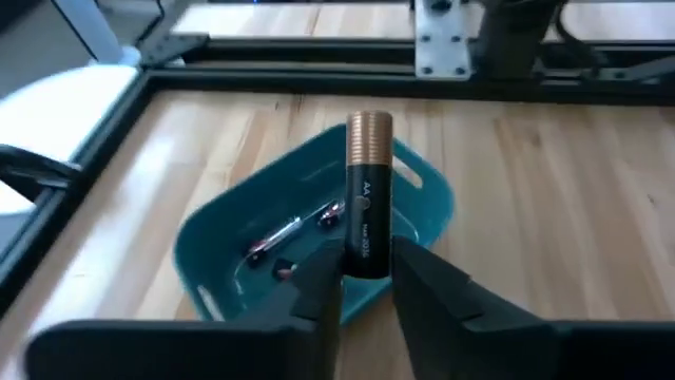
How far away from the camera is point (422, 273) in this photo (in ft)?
0.255

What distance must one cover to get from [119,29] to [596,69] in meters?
2.876

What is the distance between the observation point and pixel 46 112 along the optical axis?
2.295 ft

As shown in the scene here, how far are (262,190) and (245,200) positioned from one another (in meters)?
0.013

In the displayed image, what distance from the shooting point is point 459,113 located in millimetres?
315

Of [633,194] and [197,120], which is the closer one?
[633,194]

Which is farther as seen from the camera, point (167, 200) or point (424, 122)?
point (424, 122)

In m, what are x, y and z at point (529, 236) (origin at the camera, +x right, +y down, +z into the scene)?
(0.134, 0.031, 0.239)

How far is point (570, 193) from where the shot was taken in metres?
0.257

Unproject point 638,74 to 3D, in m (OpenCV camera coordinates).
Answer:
(0.260, -0.103, 0.293)

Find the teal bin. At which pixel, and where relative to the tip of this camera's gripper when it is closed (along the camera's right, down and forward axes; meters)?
[220, 248], offset (-0.089, 0.018, 0.117)

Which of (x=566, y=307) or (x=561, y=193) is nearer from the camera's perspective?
(x=566, y=307)

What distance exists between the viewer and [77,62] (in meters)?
2.110

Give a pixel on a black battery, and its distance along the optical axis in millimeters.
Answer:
(368, 201), 102 millimeters

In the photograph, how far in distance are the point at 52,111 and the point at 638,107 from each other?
0.955 meters

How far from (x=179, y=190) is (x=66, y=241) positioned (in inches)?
3.68

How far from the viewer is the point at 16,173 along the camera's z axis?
0.297 metres

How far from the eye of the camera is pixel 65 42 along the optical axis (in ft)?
7.410

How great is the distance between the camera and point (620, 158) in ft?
0.889
